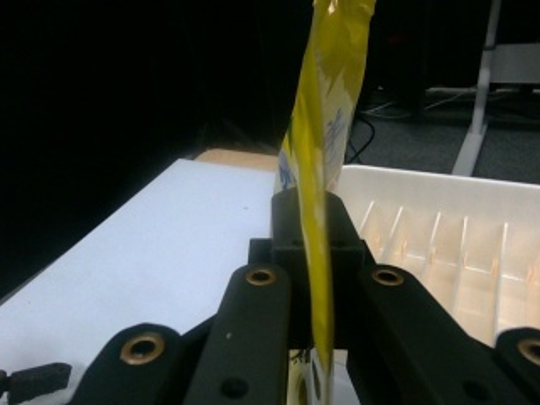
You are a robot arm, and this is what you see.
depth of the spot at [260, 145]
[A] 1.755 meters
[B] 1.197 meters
[A]

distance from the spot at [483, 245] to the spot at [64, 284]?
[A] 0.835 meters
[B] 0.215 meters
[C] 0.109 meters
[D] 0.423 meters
[D]

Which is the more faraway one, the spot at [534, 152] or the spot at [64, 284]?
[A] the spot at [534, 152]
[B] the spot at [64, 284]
[A]

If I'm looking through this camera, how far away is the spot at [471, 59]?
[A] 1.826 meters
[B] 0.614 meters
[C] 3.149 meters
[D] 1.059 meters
[A]

